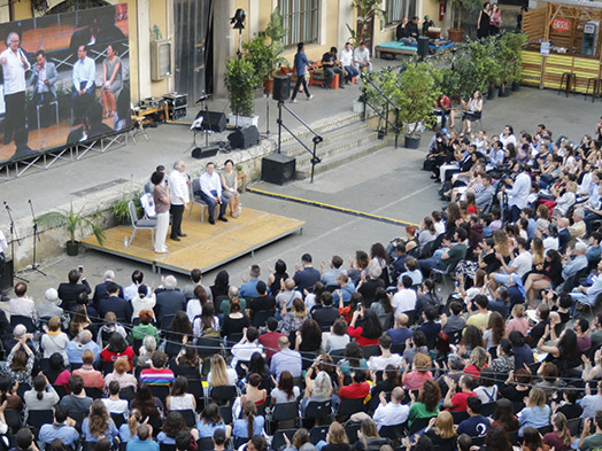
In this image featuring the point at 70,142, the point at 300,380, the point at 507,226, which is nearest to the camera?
the point at 300,380

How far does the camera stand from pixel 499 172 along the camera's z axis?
19.1m

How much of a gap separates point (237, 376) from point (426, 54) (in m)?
17.3

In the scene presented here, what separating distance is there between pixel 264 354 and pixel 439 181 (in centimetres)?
1033

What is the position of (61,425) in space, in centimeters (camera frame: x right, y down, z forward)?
(-235, 196, 988)

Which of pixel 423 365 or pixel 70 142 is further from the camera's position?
pixel 70 142

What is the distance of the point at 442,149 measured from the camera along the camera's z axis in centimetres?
2077

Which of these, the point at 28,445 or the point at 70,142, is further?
the point at 70,142

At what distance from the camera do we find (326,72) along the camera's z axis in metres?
26.0

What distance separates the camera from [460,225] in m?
15.5

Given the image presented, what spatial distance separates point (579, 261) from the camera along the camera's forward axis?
45.8ft

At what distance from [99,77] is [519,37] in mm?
12538

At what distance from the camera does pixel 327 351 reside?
11.5 metres

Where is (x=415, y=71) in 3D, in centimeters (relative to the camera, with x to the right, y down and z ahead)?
(257, -346, 2281)

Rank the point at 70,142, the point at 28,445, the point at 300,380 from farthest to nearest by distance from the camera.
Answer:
1. the point at 70,142
2. the point at 300,380
3. the point at 28,445

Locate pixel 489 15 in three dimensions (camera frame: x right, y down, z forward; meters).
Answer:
(5.51, -6.13, 29.62)

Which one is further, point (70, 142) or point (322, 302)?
point (70, 142)

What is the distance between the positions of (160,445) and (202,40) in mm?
15442

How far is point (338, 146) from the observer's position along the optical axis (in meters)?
22.2

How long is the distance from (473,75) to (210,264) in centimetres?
1175

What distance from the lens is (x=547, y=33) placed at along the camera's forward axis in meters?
28.1

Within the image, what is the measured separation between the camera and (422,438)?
8885mm

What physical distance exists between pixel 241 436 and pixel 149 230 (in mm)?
7927
